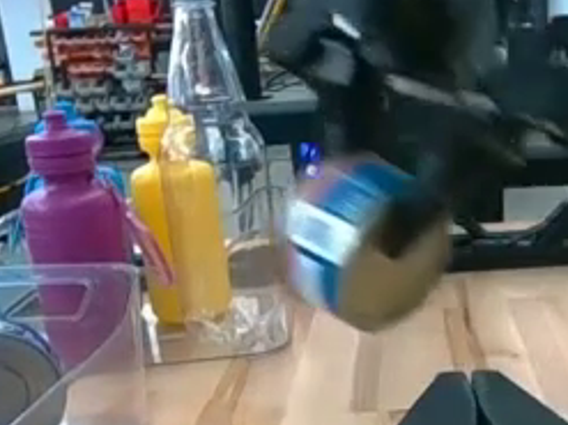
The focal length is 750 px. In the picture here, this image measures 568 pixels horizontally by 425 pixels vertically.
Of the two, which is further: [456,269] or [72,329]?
[456,269]

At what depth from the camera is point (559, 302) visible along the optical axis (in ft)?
2.067

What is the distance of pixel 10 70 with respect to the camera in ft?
17.437

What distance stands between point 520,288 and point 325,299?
1.265 ft

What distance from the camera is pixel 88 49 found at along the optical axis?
15.650ft

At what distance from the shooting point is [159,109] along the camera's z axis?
64.7 centimetres

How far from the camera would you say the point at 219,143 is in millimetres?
628

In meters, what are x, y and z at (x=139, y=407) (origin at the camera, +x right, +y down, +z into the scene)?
(-0.099, 0.137, 0.533)

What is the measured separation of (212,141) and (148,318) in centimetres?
16.4

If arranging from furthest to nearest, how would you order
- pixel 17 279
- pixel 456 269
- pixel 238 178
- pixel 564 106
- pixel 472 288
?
pixel 456 269 → pixel 472 288 → pixel 238 178 → pixel 17 279 → pixel 564 106

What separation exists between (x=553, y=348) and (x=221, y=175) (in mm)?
300

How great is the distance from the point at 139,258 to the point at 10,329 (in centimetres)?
16.0

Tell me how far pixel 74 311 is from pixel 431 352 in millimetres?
261

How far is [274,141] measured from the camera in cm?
114.2

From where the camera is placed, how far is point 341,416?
1.594ft

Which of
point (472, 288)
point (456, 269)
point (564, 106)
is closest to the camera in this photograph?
point (564, 106)

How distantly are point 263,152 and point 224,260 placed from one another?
3.85 inches

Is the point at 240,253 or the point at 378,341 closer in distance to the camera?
the point at 378,341

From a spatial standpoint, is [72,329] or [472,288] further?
[472,288]

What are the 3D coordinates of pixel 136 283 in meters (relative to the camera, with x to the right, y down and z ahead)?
(-0.094, 0.047, 0.505)

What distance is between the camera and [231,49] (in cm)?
116.2

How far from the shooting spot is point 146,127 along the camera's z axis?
0.648 m

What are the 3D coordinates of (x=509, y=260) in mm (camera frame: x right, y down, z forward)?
(230, 49, 736)
